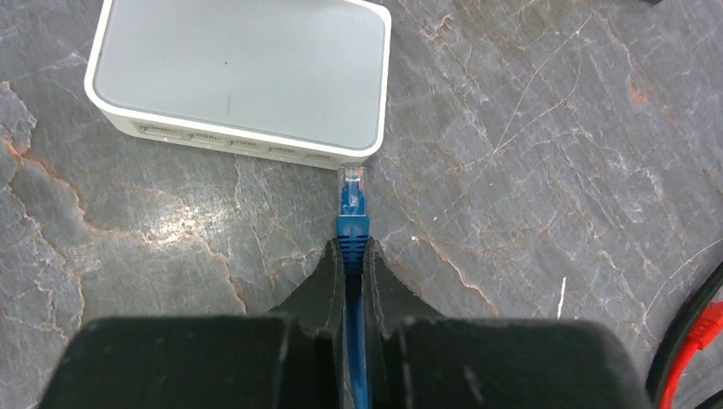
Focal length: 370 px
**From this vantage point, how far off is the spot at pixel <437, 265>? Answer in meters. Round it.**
0.17

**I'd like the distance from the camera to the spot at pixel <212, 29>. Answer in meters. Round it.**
0.13

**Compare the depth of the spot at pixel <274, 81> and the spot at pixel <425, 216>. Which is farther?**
spot at pixel <425, 216>

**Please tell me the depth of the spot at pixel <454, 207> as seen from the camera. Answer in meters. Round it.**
0.18

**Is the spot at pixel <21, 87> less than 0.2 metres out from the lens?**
yes

